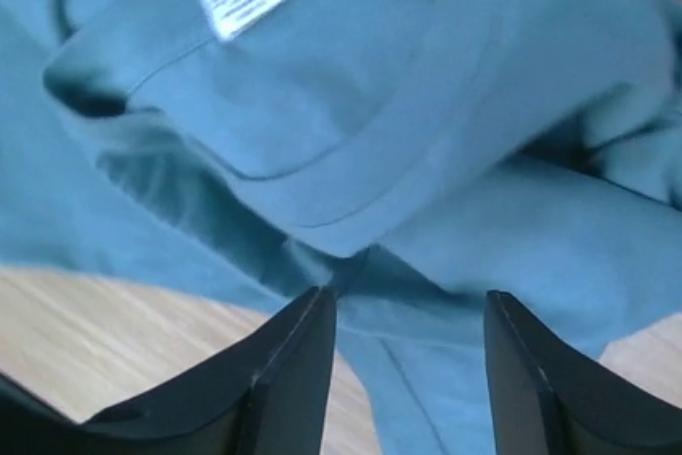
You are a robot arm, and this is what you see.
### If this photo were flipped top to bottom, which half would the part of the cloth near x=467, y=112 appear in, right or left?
right

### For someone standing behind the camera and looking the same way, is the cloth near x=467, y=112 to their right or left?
right

